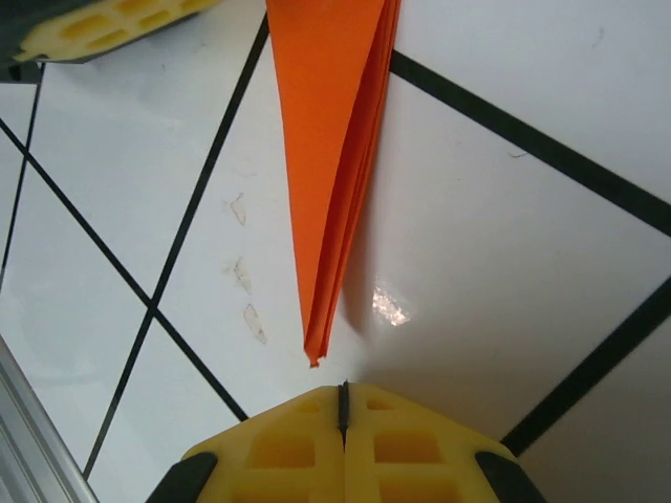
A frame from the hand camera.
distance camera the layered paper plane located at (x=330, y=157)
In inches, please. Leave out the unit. 3.6
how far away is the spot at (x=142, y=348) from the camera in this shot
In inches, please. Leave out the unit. 5.6
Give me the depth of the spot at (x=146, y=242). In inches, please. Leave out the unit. 5.3
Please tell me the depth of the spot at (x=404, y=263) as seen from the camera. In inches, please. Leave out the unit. 3.4
